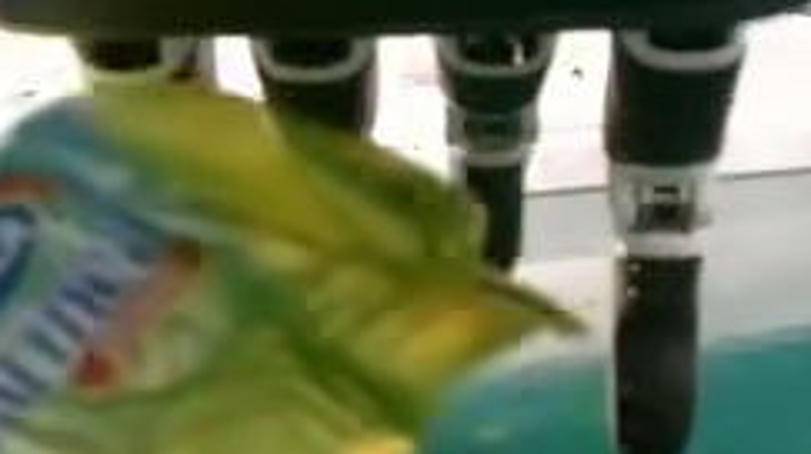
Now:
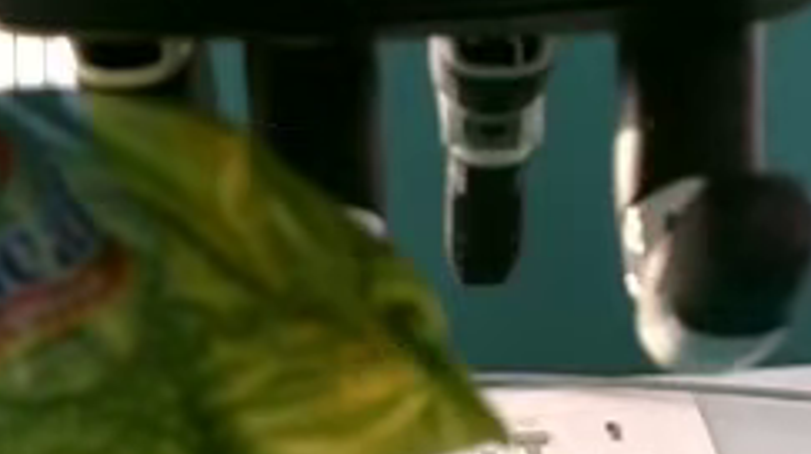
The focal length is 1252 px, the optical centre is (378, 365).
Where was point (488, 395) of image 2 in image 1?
hidden
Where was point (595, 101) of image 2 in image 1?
out of view
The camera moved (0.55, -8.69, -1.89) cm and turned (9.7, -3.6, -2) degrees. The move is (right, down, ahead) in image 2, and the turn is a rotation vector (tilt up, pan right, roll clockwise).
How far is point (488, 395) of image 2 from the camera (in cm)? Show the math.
Match in image 1: hidden, so can't triangulate
Depth by eye ≈ 66.0 cm
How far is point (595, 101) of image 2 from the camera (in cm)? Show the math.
Match in image 1: out of view, so can't triangulate
Depth by eye ≈ 69.1 cm
